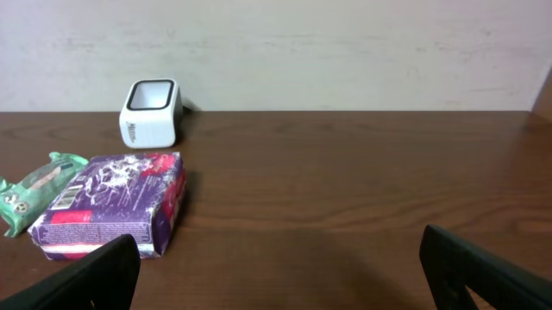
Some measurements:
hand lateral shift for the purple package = 16 centimeters to the left
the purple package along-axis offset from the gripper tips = 16 centimeters
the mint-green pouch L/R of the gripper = Left
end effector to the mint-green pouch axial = 19 centimeters
